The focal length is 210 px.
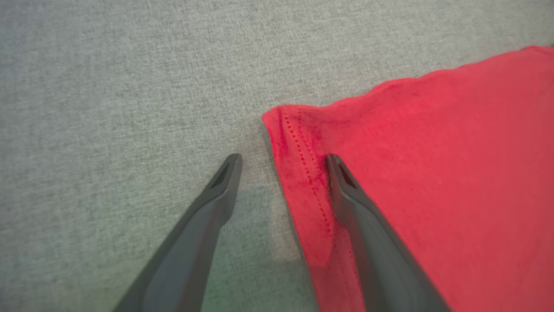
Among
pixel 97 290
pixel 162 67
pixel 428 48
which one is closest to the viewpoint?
pixel 97 290

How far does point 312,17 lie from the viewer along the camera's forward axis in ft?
0.370

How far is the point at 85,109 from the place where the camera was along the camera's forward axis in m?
0.085

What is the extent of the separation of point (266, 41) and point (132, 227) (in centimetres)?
10.1

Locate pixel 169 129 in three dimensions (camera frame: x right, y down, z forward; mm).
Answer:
(-46, -9, 90)

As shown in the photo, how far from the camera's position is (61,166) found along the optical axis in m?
0.079

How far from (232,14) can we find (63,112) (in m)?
0.087

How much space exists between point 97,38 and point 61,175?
0.205 ft

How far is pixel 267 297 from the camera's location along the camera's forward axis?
8.4 cm

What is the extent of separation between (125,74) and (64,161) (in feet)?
0.142

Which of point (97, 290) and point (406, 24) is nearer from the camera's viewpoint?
point (97, 290)

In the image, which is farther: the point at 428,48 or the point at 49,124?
the point at 428,48

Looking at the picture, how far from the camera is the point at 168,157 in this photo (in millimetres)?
87

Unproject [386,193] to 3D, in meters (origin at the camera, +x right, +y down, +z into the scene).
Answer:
(0.053, 0.021, 0.102)

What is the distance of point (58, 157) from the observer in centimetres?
7.9

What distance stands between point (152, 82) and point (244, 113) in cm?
4.3

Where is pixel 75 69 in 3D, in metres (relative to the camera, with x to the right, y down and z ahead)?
(-0.087, -0.035, 0.087)

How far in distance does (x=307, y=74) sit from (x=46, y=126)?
114 millimetres

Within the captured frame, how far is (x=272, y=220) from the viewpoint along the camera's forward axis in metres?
0.091

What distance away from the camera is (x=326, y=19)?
4.49 inches

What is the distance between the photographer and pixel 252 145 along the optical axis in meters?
0.096

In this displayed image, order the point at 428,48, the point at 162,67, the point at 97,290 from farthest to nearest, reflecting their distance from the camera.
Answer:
the point at 428,48 > the point at 162,67 > the point at 97,290

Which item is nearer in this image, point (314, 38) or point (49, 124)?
point (49, 124)
